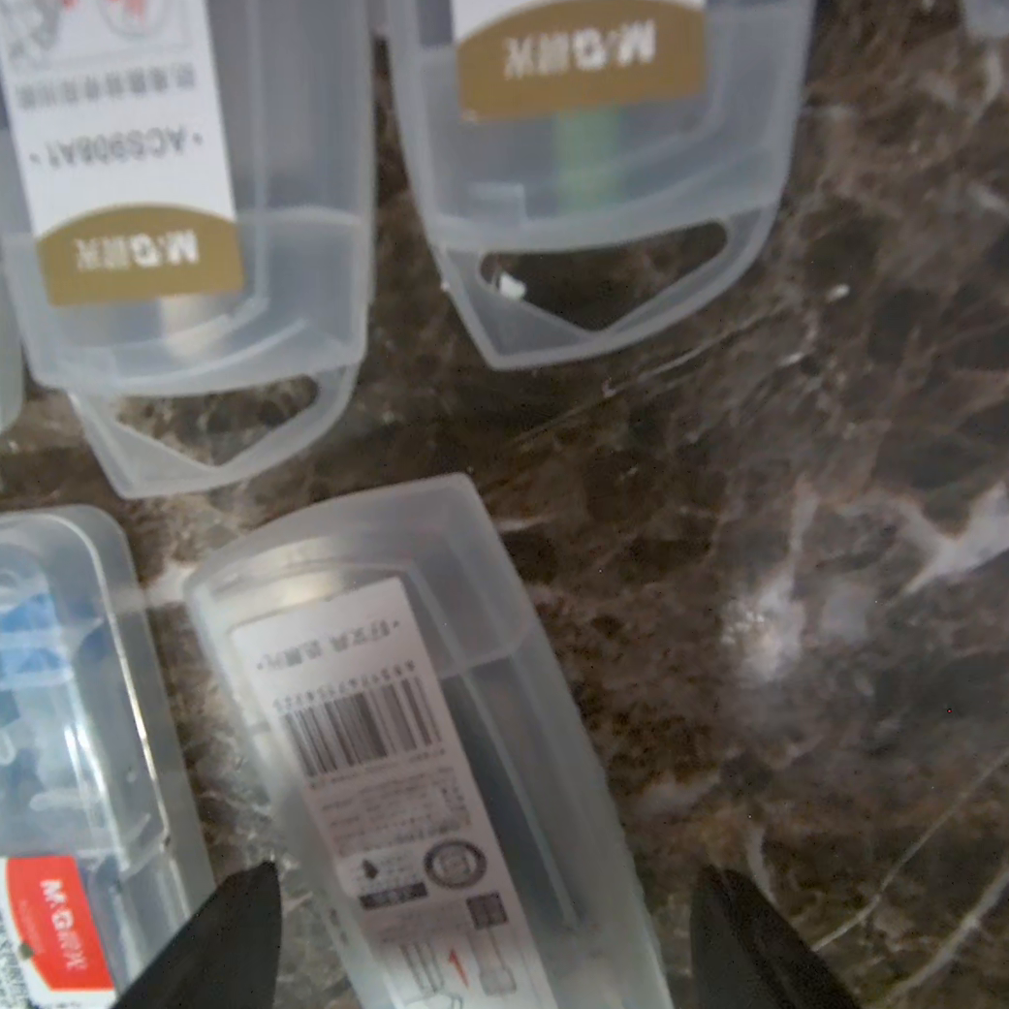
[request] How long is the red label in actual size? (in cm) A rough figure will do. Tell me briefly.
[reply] Probably 2 cm.
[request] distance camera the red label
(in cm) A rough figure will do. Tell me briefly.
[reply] About 10 cm.
